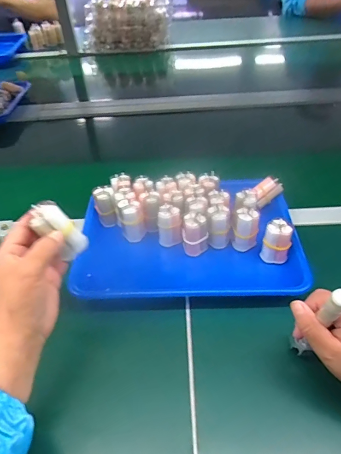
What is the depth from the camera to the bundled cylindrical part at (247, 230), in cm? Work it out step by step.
Opposite edges: (246, 207), (243, 252)
Real size parallel to the image plane ≈ 6.8 cm
Size in the image = sqrt((246 - 243)^2 + (252 - 207)^2) = 45 px
Focal length ≈ 360 px
Distance from the camera = focal length * real size / size in the image = 360 * 6.8 / 45 = 54.4 cm
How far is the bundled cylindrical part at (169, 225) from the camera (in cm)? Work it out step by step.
Opposite edges: (169, 204), (169, 247)
Real size parallel to the image plane ≈ 6.6 cm
Size in the image = 247 - 204 = 43 px
Distance from the camera = focal length * real size / size in the image = 360 * 6.6 / 43 = 55.3 cm
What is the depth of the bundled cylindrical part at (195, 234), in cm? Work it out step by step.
Opposite edges: (194, 212), (194, 257)
Real size parallel to the image plane ≈ 6.7 cm
Size in the image = 257 - 212 = 45 px
Distance from the camera = focal length * real size / size in the image = 360 * 6.7 / 45 = 53.6 cm
